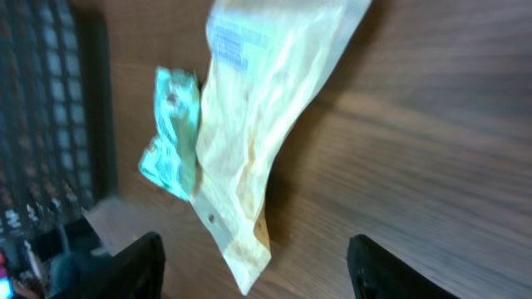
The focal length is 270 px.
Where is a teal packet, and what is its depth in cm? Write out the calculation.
Location: (167, 165)
Edges: (164, 188), (186, 71)
Size in the image = √((186 - 164)² + (188 - 71)²) = 119 px
True size ≈ 12.2 cm
Distance = focal length × true size / size in the image = 270 × 12.2 / 119 = 27.7 cm
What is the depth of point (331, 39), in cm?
13.1
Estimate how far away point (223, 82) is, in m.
0.193
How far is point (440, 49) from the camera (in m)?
0.131
